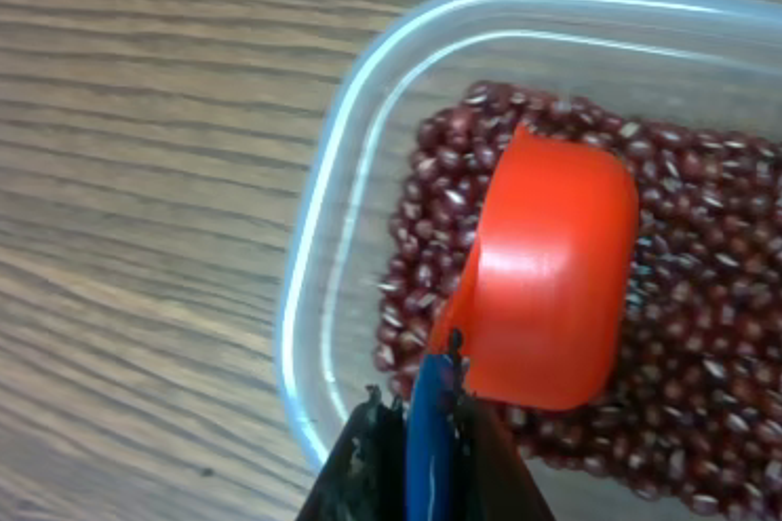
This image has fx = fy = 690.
Approach-axis distance from fingertips to the orange scoop, please. Give it in mm. 42 millimeters
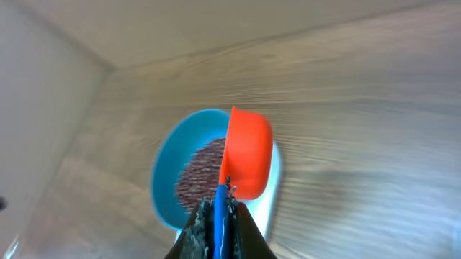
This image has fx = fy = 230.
Approach-axis distance from fingertips to the orange-red scoop, please. Give it in mm. 44 millimeters
